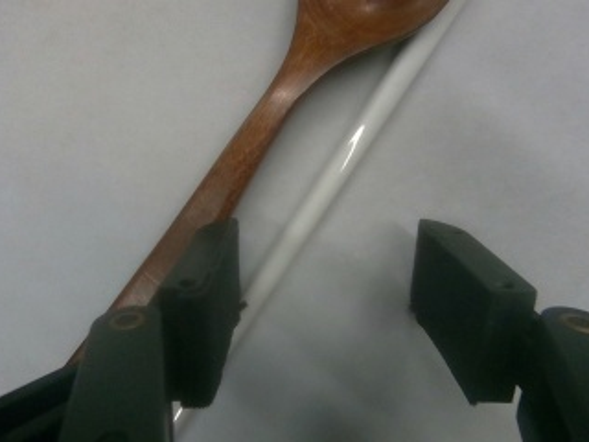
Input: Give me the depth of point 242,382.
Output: 10.8 cm
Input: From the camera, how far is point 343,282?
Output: 11.0 cm
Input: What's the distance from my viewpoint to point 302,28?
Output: 10.3 cm
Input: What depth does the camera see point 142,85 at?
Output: 11.1 cm
